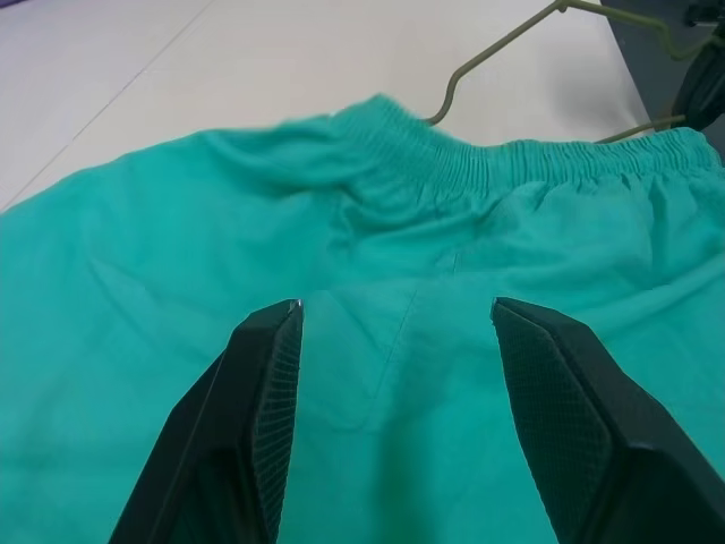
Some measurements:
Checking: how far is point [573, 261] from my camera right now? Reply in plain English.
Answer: 18.2 cm from the camera.
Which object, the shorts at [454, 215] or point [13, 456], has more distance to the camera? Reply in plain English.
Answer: The shorts at [454, 215] is the more distant one.
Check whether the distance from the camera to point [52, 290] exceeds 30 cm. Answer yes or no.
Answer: no
